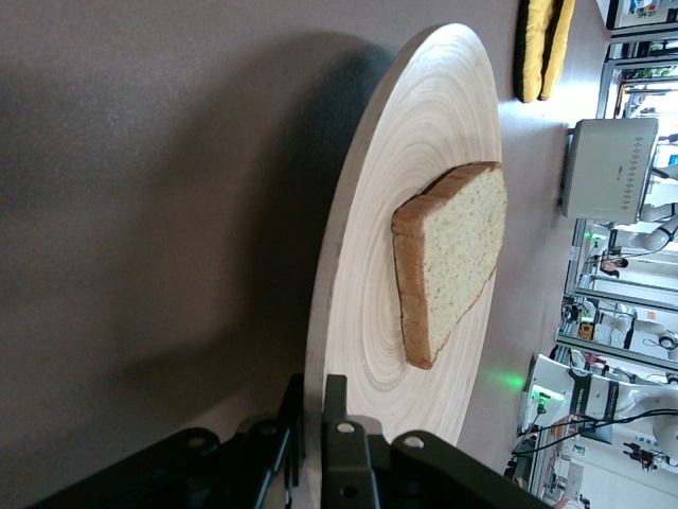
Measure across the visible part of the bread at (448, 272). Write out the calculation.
True size ≈ 11.6 cm
Edge pixels: (448, 171), (448, 338)
Size in the image = 338 − 171 = 167 px
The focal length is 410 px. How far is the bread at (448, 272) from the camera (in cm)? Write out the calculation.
Depth = focal length × true size / size in the image = 410 × 11.6 / 167 = 28.5 cm
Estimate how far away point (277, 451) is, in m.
0.107
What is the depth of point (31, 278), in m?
0.111
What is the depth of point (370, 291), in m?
0.220
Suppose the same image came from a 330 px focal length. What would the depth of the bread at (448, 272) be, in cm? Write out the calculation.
Depth = focal length × true size / size in the image = 330 × 11.6 / 167 = 22.9 cm
